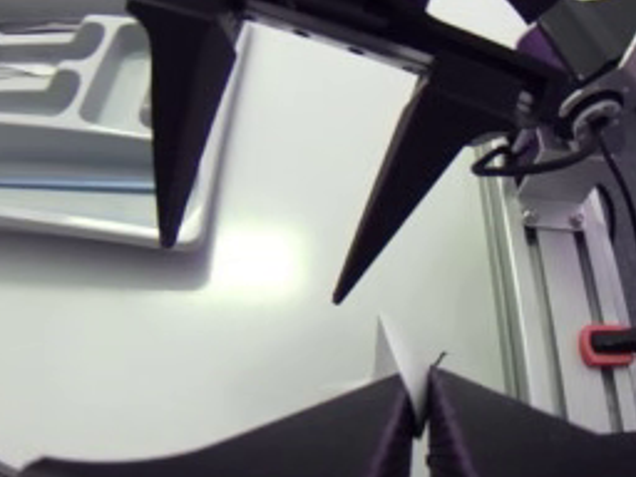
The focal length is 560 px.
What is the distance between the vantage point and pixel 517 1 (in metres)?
1.776

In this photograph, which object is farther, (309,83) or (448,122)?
(309,83)

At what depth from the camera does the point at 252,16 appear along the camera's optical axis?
0.191 m

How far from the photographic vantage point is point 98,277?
15.24 inches

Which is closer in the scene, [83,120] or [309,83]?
[83,120]

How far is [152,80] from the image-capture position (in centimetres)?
17.3

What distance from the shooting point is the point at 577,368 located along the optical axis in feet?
1.077

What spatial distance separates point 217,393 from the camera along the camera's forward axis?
350mm

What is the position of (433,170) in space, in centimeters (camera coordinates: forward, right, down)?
(17.1, 3.6, -2.1)

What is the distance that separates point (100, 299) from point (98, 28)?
9.91 inches

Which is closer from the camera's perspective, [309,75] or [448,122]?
[448,122]

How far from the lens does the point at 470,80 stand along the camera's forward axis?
0.165m

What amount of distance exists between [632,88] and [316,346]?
26.3 centimetres

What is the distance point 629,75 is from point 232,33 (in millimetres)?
240

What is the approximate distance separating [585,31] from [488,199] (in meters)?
0.162

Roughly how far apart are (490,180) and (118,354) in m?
0.305

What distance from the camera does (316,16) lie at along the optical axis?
173 millimetres

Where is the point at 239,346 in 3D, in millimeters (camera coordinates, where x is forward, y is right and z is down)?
(369, -53, 71)

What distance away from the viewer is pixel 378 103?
0.495 m

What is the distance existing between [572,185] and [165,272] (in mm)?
300

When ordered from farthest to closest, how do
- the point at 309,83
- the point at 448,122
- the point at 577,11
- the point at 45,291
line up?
the point at 309,83 → the point at 45,291 → the point at 577,11 → the point at 448,122

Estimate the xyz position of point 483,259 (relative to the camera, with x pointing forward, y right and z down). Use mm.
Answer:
(417, 126, 16)

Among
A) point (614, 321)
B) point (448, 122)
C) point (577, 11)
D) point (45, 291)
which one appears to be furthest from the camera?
point (45, 291)
